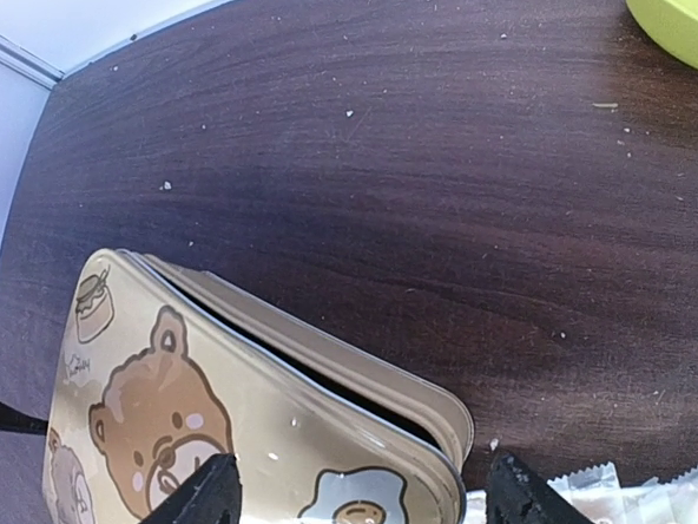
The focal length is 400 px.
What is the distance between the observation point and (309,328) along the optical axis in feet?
0.593

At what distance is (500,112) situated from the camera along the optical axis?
6.92 inches

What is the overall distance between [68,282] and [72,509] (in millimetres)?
209

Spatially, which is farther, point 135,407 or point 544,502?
point 135,407

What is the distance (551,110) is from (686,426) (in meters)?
0.157

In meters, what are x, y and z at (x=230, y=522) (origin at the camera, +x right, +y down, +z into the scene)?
(-0.030, 0.064, 0.082)

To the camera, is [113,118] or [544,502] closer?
[544,502]

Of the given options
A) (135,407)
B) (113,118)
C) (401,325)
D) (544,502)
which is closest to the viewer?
(544,502)

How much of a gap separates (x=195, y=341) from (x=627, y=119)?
20.7 centimetres

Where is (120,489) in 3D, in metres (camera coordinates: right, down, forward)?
(-0.095, 0.094, 0.128)

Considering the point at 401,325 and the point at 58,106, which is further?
the point at 58,106

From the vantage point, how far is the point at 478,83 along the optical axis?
0.601ft

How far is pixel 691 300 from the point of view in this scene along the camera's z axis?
0.125 meters

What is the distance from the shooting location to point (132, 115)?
301mm

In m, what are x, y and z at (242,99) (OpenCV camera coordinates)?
(-0.071, -0.108, 0.245)

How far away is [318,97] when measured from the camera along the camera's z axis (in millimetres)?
220

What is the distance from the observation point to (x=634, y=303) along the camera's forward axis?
0.446ft

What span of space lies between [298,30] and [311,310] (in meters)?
0.190

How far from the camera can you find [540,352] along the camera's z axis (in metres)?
0.149

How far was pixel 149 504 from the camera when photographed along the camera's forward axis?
0.396 ft

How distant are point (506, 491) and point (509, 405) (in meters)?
0.079

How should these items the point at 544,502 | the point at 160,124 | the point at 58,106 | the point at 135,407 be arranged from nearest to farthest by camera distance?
the point at 544,502, the point at 135,407, the point at 160,124, the point at 58,106

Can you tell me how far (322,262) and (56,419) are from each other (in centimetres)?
16.6
